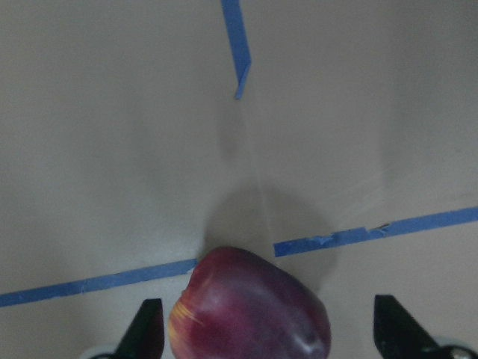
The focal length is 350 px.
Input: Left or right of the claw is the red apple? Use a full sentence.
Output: The red apple lies to the gripper's left.
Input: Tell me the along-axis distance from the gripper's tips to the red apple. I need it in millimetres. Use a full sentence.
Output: The axial distance from the jaws to the red apple is 21 mm.
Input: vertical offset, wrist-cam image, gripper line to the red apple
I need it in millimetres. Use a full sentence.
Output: The gripper's vertical error to the red apple, expressed in its own frame, is 12 mm down.
